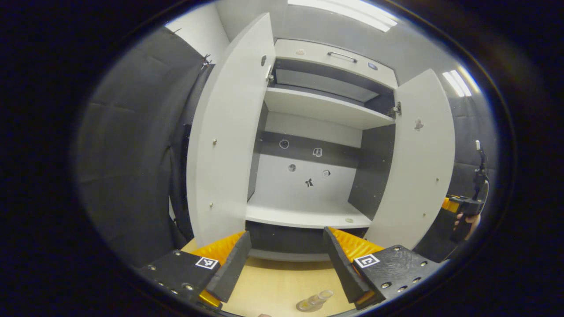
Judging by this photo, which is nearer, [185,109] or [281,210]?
[281,210]

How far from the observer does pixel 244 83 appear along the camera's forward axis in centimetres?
21.4

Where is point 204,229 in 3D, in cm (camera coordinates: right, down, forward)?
(-11.0, 11.0, 15.7)

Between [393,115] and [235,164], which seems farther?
[393,115]

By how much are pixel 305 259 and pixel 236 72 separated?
2.275 feet

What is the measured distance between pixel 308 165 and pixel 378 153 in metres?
0.340

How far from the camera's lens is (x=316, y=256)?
1.526 feet

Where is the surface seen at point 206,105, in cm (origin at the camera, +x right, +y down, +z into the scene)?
(-8.3, -7.1, 12.9)

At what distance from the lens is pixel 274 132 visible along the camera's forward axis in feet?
2.236

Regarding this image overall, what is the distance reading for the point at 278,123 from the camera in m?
0.677

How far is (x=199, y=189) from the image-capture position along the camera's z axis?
14.7 cm

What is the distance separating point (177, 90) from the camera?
62.2 cm

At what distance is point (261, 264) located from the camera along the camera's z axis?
52.2 cm

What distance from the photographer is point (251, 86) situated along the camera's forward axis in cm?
25.0

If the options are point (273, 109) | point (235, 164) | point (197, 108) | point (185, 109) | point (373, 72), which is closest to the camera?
point (197, 108)

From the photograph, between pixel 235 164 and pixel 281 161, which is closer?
pixel 235 164

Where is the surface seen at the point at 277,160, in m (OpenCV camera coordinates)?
(-0.020, -0.004, 0.691)

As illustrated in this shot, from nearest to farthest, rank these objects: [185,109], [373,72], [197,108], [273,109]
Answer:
1. [197,108]
2. [373,72]
3. [273,109]
4. [185,109]

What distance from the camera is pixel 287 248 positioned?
0.517 meters

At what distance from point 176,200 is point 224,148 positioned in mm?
928

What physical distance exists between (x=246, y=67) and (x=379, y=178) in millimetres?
590

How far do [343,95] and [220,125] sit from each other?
676 mm

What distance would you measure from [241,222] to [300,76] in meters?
0.665
